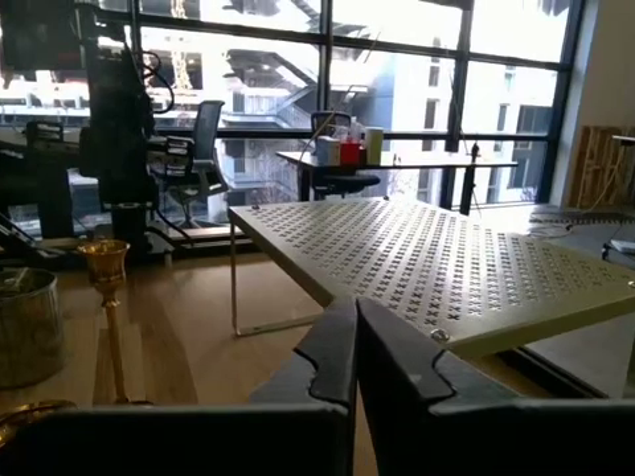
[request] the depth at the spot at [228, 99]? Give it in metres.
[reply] Approx. 3.46 m.
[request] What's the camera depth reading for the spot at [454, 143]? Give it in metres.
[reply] Approx. 4.38 m.
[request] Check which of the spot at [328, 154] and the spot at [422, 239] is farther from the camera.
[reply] The spot at [328, 154].
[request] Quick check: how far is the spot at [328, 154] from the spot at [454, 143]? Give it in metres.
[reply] Approx. 2.41 m.
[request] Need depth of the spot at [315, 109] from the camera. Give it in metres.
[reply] Approx. 3.71 m.
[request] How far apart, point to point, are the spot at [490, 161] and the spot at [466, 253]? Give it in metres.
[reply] Approx. 3.19 m.
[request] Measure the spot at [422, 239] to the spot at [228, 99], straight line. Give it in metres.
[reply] Approx. 3.38 m.
